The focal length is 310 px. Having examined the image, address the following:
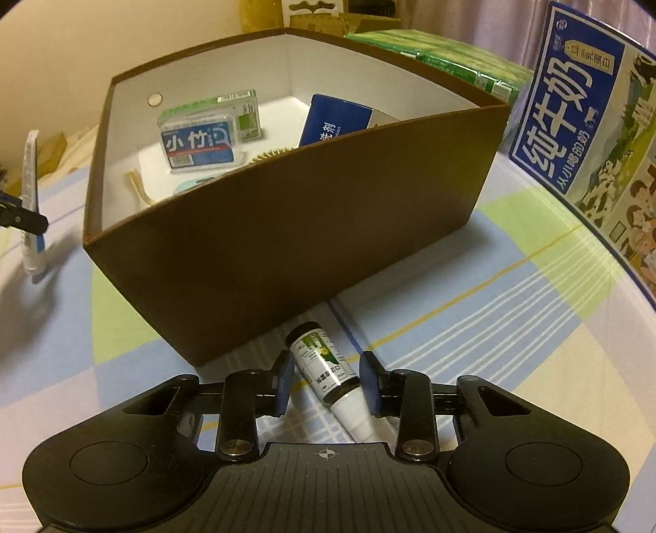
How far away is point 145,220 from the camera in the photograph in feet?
0.301

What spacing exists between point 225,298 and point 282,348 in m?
0.056

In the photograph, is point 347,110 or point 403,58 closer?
point 347,110

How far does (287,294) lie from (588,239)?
0.328 metres

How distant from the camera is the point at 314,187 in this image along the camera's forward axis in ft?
0.417

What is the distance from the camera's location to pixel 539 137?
28.0 centimetres

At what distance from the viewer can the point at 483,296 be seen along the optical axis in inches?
8.18

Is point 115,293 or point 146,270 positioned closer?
point 146,270

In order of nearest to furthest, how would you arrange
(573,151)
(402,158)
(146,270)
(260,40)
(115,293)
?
(146,270), (402,158), (115,293), (573,151), (260,40)

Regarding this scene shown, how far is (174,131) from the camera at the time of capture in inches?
10.61

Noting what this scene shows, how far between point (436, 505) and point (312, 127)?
177mm

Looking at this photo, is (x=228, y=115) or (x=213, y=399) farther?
(x=228, y=115)

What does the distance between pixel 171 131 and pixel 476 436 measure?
0.340 meters

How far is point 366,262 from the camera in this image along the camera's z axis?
0.200 m

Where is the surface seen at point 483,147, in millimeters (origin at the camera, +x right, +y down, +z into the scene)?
(103, -80, 177)

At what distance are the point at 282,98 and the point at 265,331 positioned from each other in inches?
14.93

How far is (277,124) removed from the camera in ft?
1.197

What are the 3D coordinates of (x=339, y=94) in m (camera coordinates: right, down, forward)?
(0.014, -0.201, 0.322)

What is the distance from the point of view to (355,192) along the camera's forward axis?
0.144 metres

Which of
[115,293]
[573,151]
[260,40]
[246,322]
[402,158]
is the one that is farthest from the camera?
[260,40]

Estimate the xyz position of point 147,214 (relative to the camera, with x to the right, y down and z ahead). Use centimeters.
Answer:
(-6.0, -1.8, 9.1)

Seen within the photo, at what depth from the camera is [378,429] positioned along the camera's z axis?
5.24 inches

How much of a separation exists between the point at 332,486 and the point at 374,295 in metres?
0.167
